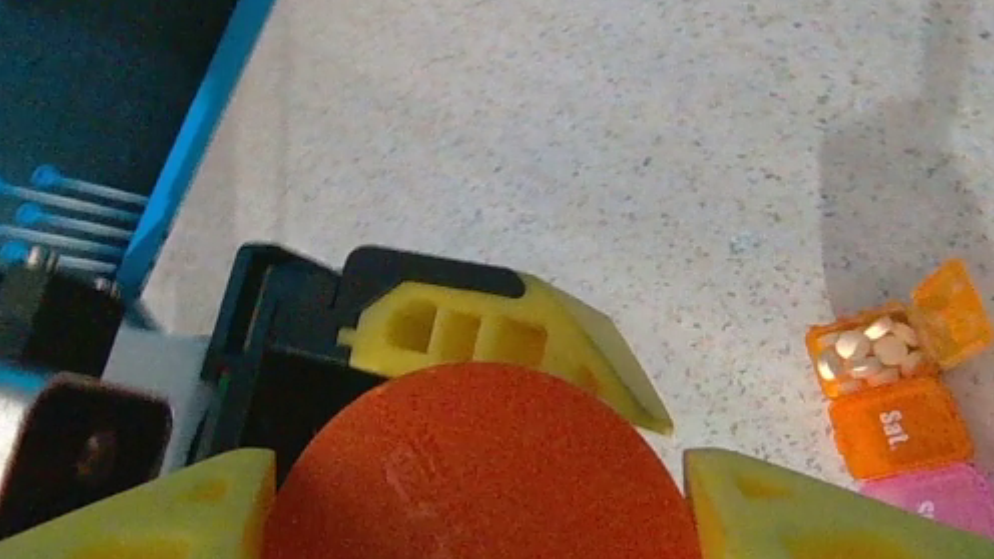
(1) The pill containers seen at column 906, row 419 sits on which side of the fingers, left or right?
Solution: right
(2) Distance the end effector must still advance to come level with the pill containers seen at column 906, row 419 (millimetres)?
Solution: 141 millimetres
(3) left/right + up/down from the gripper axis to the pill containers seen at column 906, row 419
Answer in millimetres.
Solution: 148 millimetres to the right and 114 millimetres down
